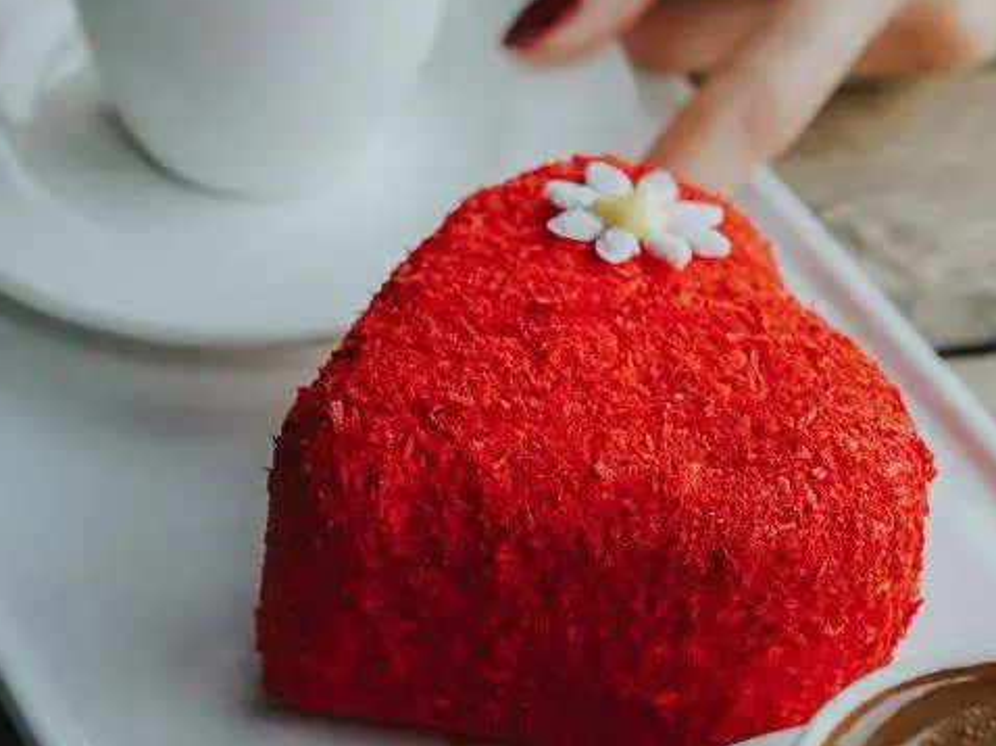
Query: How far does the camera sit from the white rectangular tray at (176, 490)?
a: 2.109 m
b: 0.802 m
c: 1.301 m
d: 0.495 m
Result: d: 0.495 m
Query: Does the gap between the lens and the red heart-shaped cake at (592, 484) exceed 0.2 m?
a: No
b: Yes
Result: b: Yes
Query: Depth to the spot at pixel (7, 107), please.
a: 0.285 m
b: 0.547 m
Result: b: 0.547 m
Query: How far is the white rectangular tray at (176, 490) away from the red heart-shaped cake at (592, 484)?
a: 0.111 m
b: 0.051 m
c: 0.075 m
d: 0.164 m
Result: c: 0.075 m
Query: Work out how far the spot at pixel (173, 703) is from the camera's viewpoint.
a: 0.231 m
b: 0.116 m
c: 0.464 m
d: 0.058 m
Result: c: 0.464 m
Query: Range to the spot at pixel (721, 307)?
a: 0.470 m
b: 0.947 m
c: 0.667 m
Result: a: 0.470 m
